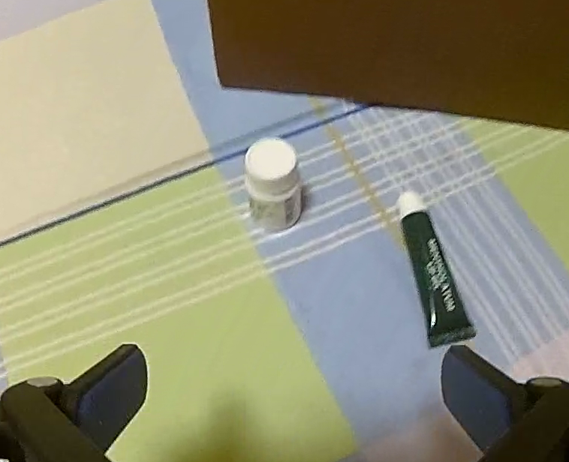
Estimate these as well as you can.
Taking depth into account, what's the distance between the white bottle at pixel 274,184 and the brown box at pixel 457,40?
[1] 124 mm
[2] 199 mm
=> [1] 124 mm
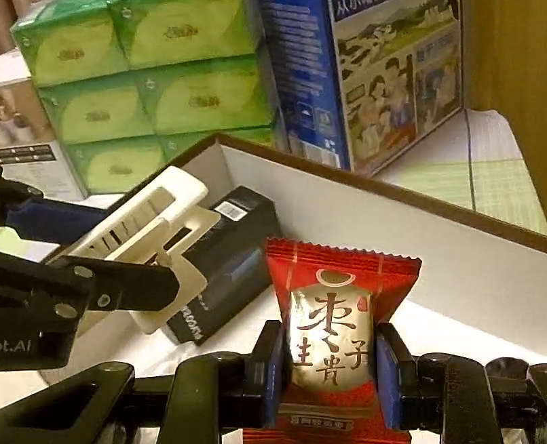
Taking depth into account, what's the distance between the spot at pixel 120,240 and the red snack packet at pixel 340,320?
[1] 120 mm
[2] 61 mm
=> [1] 120 mm
